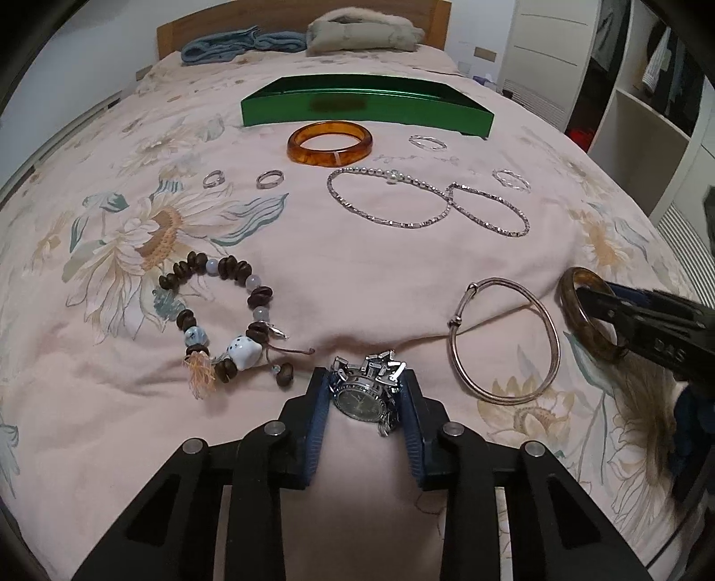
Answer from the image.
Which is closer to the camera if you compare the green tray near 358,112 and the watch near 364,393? the watch
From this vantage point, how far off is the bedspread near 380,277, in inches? 5.3 in
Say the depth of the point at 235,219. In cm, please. 14.9 cm
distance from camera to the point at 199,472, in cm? 5.2 cm
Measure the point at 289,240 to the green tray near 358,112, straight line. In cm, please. 21.2 cm
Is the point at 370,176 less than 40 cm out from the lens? yes
